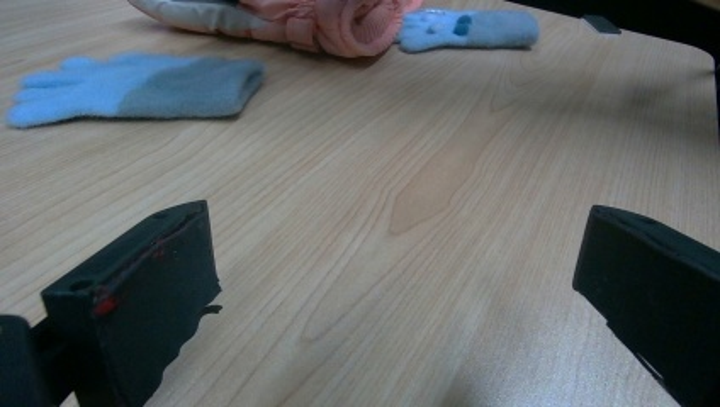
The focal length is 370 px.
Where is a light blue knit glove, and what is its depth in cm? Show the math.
Pixel: (435, 27)
Edge pixels: (401, 31), (536, 25)
Size in pixels = sqrt((536 - 401)^2 + (31 - 25)^2) = 135 px
Physical size ≈ 11.5 cm
Distance from the camera = focal length * physical size / size in pixels = 370 * 11.5 / 135 = 31.5 cm
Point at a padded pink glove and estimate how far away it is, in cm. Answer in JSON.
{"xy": [345, 27], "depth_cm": 24.4}
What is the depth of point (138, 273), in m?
0.063
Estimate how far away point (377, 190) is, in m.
0.179
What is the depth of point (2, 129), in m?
0.195
